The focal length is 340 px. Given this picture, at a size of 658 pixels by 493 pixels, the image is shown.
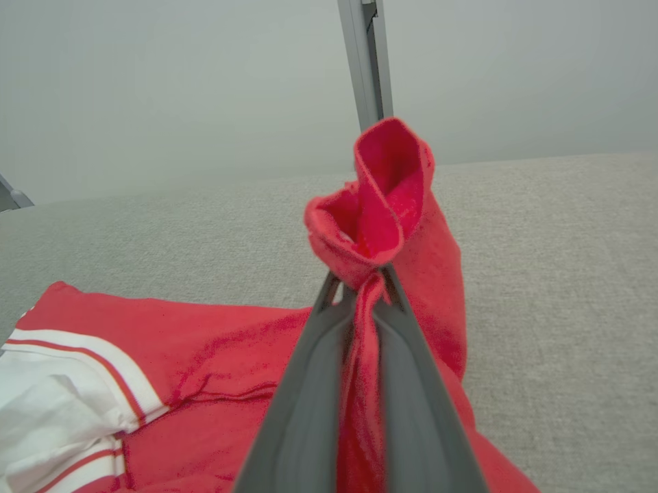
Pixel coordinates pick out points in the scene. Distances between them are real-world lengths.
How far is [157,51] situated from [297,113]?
26.2 centimetres

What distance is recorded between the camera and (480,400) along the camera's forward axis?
0.496ft

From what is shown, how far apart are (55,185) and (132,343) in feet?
3.057

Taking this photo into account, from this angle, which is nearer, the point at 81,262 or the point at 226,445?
the point at 226,445

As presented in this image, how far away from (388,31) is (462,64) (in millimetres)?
125

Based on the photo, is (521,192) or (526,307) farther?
(521,192)

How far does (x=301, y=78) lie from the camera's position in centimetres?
57.4

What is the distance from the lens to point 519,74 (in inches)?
18.97

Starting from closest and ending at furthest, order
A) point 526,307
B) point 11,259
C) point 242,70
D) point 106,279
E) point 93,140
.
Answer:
1. point 526,307
2. point 106,279
3. point 11,259
4. point 242,70
5. point 93,140

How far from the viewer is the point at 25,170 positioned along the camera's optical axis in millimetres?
892

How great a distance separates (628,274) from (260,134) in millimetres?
623

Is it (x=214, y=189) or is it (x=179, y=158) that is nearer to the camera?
(x=214, y=189)

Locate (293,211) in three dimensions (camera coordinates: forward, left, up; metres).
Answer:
(0.316, 0.033, 0.033)

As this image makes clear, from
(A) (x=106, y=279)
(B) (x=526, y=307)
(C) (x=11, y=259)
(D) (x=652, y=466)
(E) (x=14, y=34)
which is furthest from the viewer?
(E) (x=14, y=34)

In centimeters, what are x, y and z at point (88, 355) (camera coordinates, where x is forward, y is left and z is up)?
(20.9, 14.3, -6.5)

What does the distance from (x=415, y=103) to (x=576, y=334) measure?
0.489m

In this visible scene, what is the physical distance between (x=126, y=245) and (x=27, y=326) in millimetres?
107

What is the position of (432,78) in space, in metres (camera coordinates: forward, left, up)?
(0.521, -0.168, 0.275)

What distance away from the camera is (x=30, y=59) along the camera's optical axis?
671mm

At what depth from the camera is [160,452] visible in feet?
0.553

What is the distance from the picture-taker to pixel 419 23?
0.476 m

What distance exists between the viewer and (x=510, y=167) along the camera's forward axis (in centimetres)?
31.5

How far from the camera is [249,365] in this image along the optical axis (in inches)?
7.36
